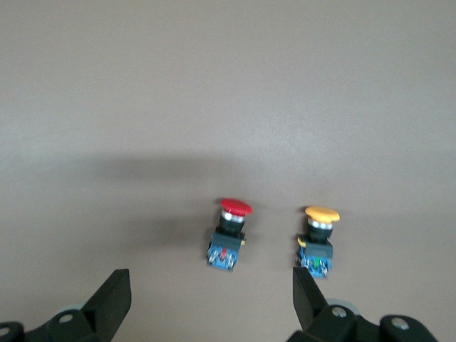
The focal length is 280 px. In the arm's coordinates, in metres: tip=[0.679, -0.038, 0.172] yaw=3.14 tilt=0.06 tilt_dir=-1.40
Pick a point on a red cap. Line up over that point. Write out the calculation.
Red cap: at (235, 206)
Going straight down, the gripper lands at: (220, 218)
Gap right in the picture ≈ 0.017 m
Gap up in the picture ≈ 0.014 m
Picture right, in the arm's axes = (cos(yaw), sin(yaw)) = (cos(3.14), sin(3.14)) = (-1.000, 0.002)
Picture up, in the arm's axes = (-sin(yaw), cos(yaw)) = (-0.002, -1.000)
Move = gap right × picture right + gap up × picture up = 0.017 × (-1.000, 0.002) + 0.014 × (-0.002, -1.000) = (-0.017, -0.014) m
Target = tip + move = (0.679, -0.038) + (-0.017, -0.014) = (0.662, -0.052) m
Length of the move = √((-0.017)² + (-0.014)²) = 0.022 m
Lined up already (within 0.02 m)? 0.022 ≥ 0.02, so no
